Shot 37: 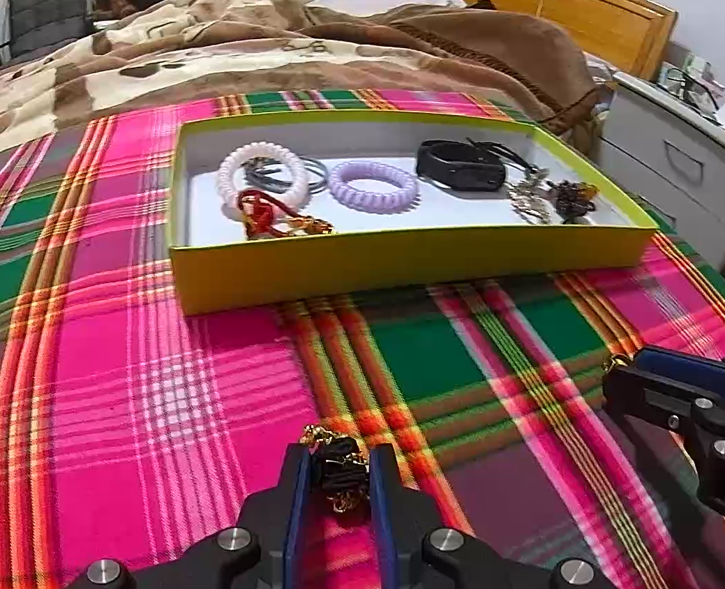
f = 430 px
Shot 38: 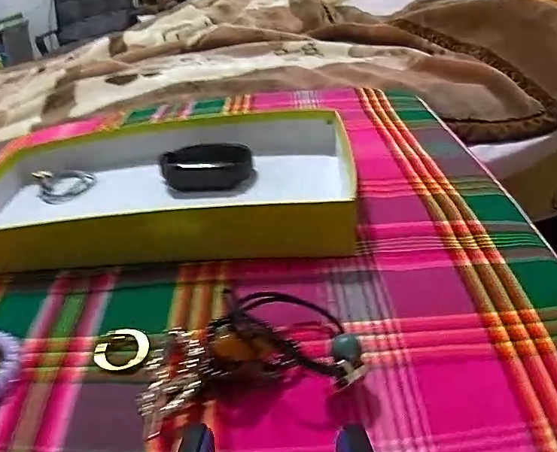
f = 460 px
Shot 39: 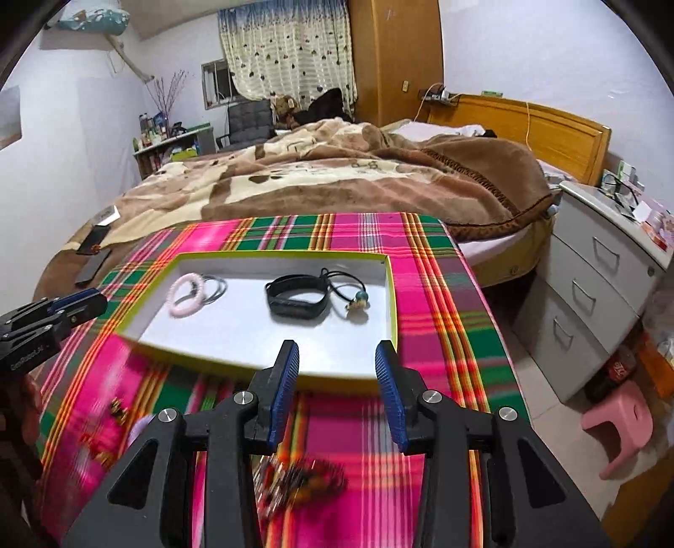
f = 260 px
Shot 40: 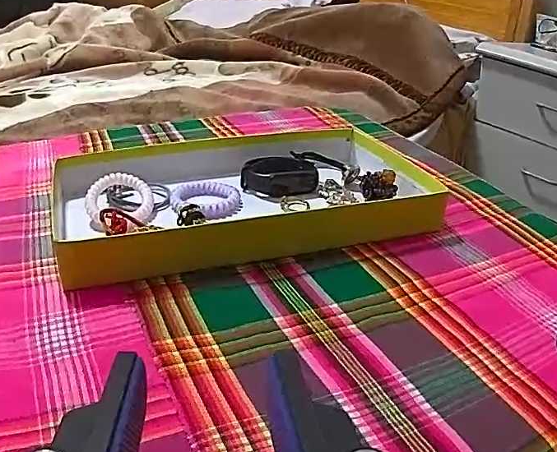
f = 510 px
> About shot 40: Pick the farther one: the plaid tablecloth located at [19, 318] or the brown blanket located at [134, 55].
the brown blanket
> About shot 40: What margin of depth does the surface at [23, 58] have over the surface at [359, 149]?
756 mm
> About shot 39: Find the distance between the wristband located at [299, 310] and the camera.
246 mm
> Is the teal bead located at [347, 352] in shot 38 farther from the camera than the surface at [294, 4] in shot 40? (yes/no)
no
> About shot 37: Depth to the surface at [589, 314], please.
204 mm
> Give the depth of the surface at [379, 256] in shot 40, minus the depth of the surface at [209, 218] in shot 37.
123 mm
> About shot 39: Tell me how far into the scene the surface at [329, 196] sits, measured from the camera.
677 mm
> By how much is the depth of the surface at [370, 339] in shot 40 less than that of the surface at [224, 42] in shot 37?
638 mm
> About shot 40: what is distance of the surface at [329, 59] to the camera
1111 mm
